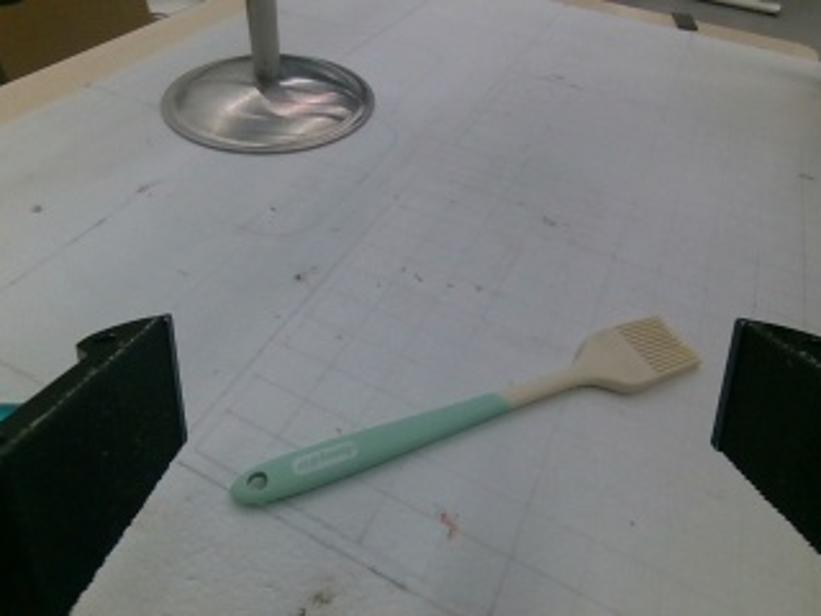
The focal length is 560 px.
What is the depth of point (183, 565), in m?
0.18
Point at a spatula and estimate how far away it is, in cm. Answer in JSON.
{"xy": [632, 355], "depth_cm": 24.8}
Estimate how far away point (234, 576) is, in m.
0.18
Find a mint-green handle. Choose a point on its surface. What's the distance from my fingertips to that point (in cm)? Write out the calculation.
Where the fingertips would meet: pixel (440, 344), depth ≈ 11.4 cm
Mint-green handle: pixel (329, 460), depth ≈ 20.5 cm
Forward = object depth - fingertip depth = 20.5 - 11.4 = 9.1 cm
Right of the fingertips ≈ -3.3 cm
Down from the fingertips ≈ 4.9 cm
Distance = √(forward² + right² + down²) = √(9.1² + (-3.3)² + 4.9²) = 10.8 cm
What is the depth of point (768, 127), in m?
0.42
